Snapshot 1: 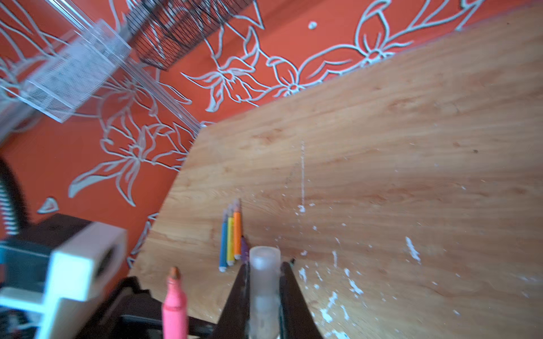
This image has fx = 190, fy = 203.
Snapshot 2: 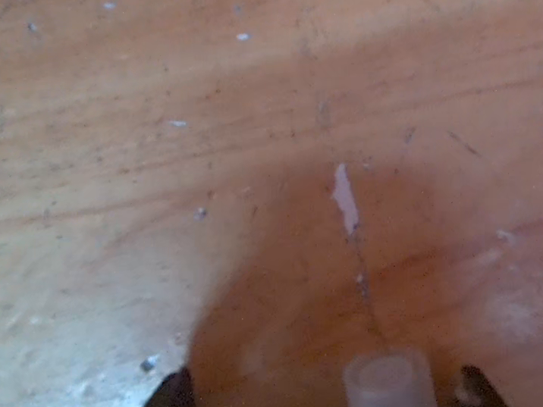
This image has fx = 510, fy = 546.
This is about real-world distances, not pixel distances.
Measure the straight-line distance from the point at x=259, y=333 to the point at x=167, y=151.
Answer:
1.5 in
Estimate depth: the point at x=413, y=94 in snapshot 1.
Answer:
14.6 in
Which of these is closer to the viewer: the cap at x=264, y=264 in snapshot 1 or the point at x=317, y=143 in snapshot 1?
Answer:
The cap at x=264, y=264 in snapshot 1
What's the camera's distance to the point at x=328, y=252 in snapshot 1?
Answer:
12.1 in
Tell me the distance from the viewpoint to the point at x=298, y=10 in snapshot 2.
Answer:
3.6 in
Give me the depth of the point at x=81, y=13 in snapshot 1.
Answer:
23.0 in
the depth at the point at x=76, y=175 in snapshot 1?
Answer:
22.1 in
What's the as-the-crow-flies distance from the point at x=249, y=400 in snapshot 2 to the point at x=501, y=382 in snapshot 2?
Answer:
1.9 in
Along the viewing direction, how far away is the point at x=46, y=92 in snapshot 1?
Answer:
16.6 in
